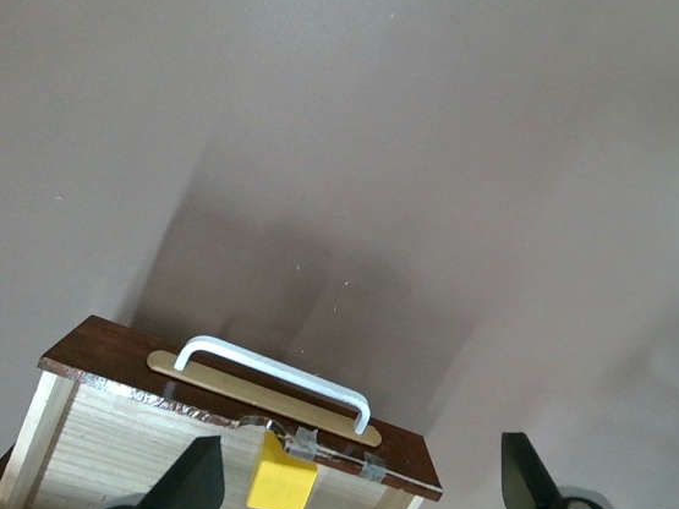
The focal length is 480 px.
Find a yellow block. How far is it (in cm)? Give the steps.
Position in the image: (284, 477)
Edge pixels: (253, 467), (312, 486)
Span in pixels = sqrt((312 - 253)^2 + (486 - 467)^2) = 62 px
Actual span: about 5.1 cm
Depth = focal length * actual span / span in pixels = 480 * 5.1 / 62 = 39.5 cm
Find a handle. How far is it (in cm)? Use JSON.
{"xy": [213, 345], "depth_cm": 37.0}
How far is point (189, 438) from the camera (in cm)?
42.4
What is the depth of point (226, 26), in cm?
42.5
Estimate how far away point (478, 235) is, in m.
0.527
